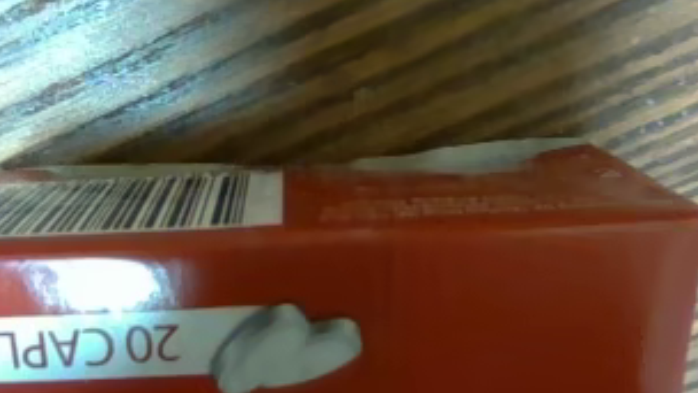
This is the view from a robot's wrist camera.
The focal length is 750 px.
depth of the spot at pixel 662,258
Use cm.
6.3 centimetres or so.

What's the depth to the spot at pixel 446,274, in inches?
It's roughly 2.4 inches from the lens.

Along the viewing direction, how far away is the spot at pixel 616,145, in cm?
Depth: 9.2 centimetres.

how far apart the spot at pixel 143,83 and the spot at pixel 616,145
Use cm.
Looks like 5.7 centimetres.

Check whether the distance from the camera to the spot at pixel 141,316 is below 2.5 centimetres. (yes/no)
No.

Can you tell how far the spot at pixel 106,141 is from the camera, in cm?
Roughly 8.6 centimetres from the viewpoint.

